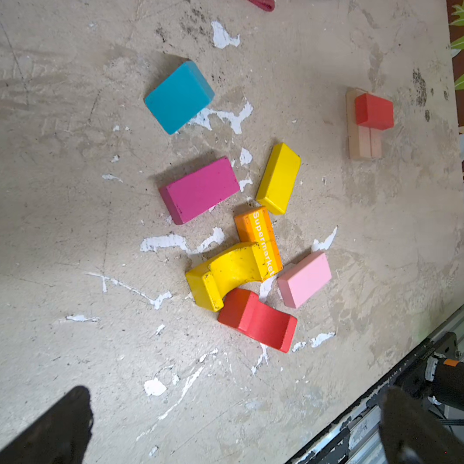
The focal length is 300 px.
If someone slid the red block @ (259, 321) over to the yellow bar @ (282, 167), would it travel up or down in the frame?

Up

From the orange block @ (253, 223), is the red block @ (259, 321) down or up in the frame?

Down

